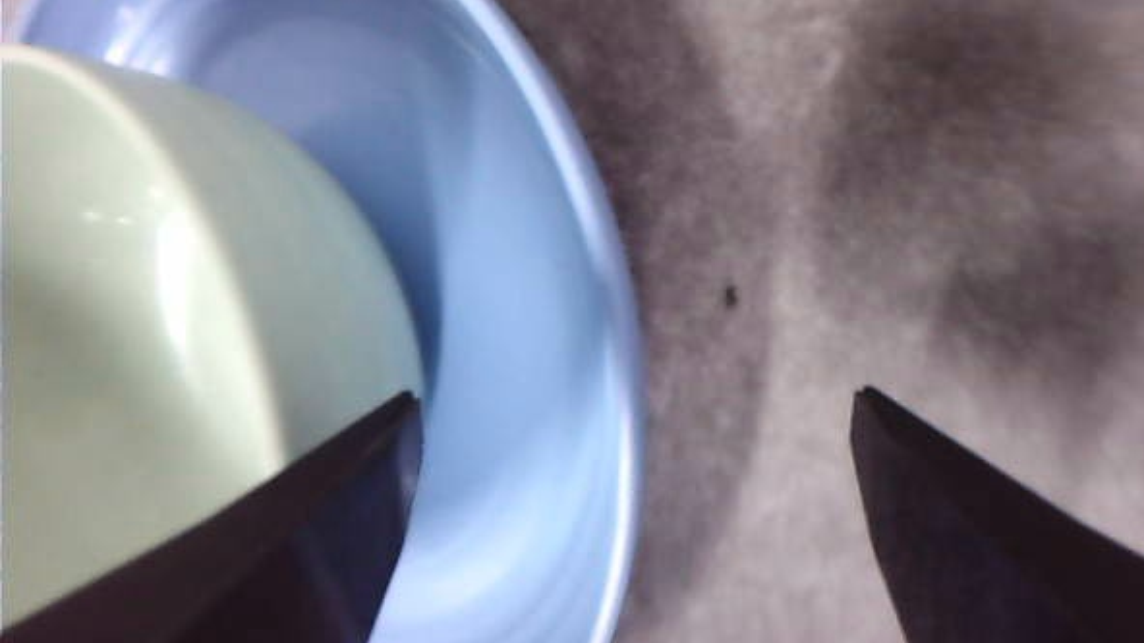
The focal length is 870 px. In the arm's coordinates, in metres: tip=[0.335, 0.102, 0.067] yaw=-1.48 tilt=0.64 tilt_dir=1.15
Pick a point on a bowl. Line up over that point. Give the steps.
Bowl: at (157, 259)
Where the gripper would land: (745, 368)
Offset right in the image ≈ -0.142 m
Offset up in the image ≈ 0.010 m
Image right, in the arm's axes = (cos(yaw), sin(yaw)) = (cos(-1.48), sin(-1.48)) = (0.091, -0.996)
Image up, in the arm's axes = (-sin(yaw), cos(yaw)) = (0.996, 0.091)
Move = offset right × image right + offset up × image up = -0.142 × (0.091, -0.996) + 0.010 × (0.996, 0.091) = (-0.003, 0.142) m
Goal = tip + move = (0.335, 0.102) + (-0.003, 0.142) = (0.332, 0.244) m
Distance to move = √((-0.003)² + 0.142²) = 0.142 m
Lined up before moving (within 0.02 m)? 0.142 ≥ 0.02, so no
